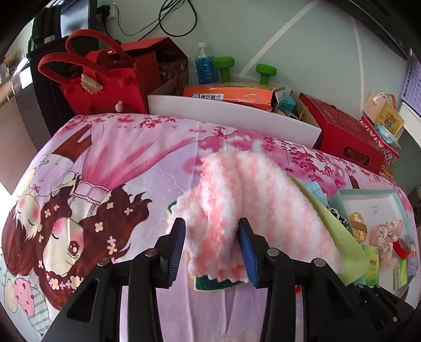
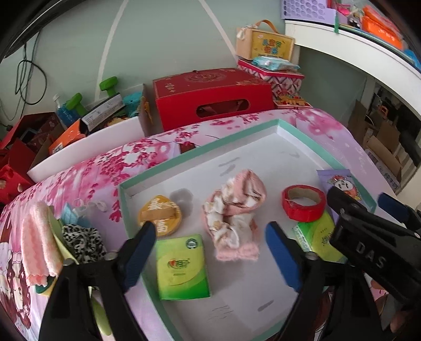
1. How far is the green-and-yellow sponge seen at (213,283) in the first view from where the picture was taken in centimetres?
10.6 centimetres
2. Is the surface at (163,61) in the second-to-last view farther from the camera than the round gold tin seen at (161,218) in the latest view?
yes
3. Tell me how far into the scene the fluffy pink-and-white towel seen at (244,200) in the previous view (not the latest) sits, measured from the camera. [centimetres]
12.6 centimetres
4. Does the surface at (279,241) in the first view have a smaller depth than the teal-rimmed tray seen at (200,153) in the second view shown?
yes
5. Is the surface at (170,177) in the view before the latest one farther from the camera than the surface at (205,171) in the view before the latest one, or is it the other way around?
the surface at (170,177) in the view before the latest one
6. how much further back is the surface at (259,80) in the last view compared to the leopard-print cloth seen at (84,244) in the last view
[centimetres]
28.7 centimetres
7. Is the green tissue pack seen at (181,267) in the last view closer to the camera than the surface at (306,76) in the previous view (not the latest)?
yes
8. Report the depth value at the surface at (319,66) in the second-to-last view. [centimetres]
37.9 centimetres
